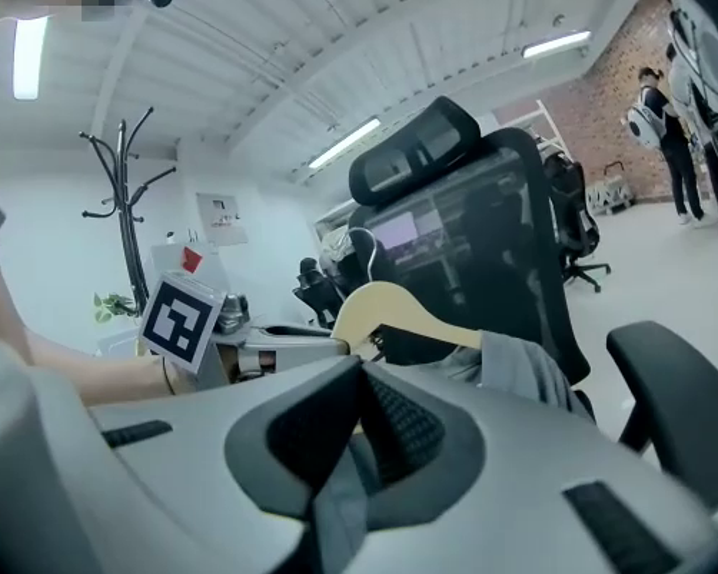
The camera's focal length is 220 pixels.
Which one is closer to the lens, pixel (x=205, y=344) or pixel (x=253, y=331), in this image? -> The nearer to the camera, of pixel (x=205, y=344) and pixel (x=253, y=331), is pixel (x=205, y=344).
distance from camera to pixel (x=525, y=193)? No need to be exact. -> The distance from the camera to pixel (x=525, y=193) is 0.3 m.
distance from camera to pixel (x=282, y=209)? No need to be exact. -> Looking through the camera, pixel (x=282, y=209) is about 2.9 m away.
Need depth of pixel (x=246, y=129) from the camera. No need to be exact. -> In this image, the depth of pixel (x=246, y=129) is roughly 1.8 m.
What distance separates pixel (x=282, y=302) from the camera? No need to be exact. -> From where the picture was taken, pixel (x=282, y=302) is about 2.4 m away.
